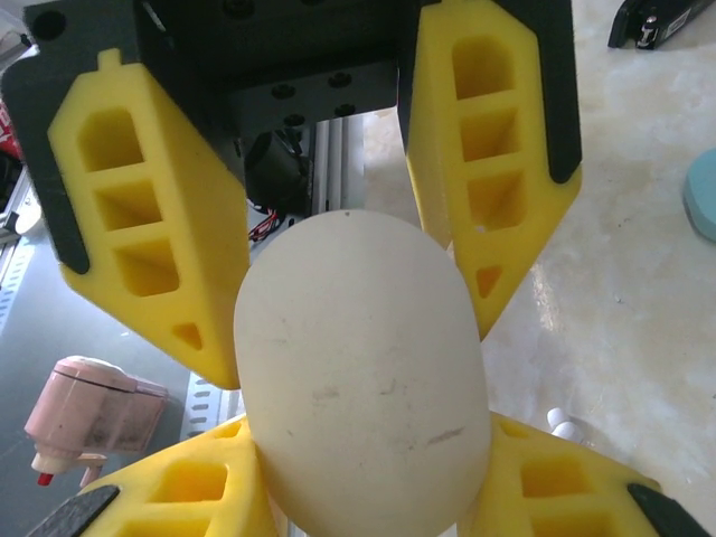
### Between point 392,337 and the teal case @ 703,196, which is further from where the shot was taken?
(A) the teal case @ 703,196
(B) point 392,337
A

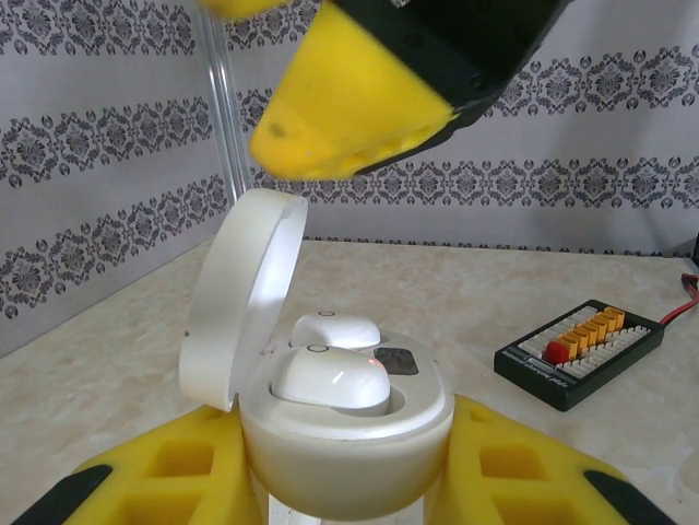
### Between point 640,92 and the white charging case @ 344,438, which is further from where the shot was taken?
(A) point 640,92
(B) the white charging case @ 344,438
A

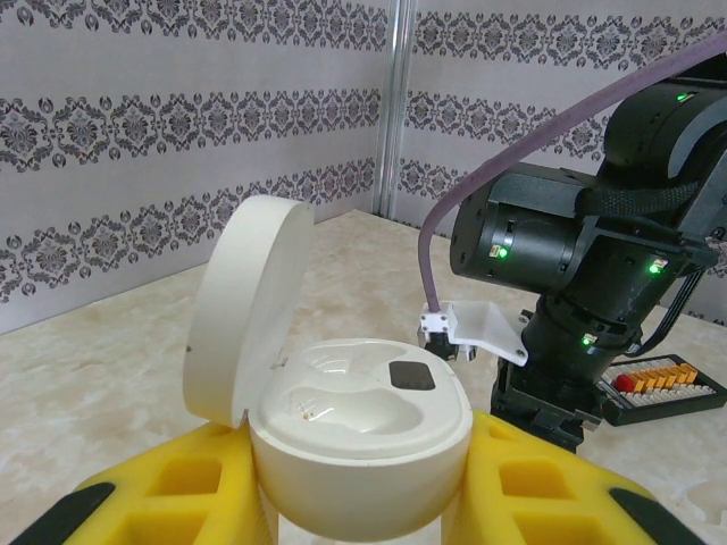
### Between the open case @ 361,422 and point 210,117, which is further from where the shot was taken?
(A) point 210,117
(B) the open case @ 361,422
A

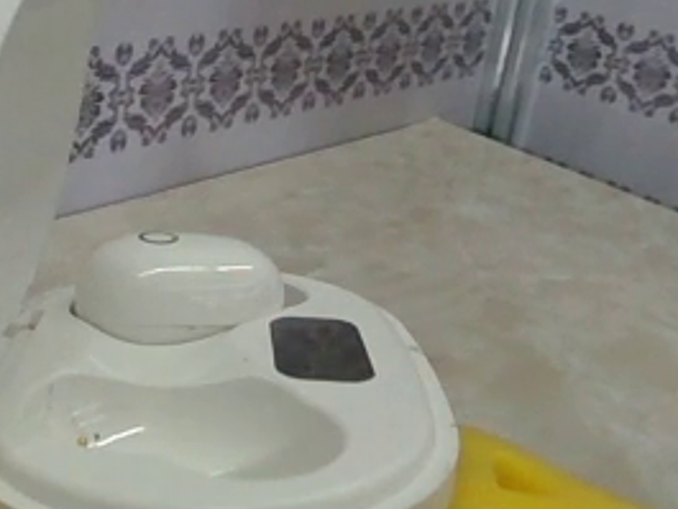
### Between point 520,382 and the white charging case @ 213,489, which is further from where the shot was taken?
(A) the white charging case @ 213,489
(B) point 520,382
B

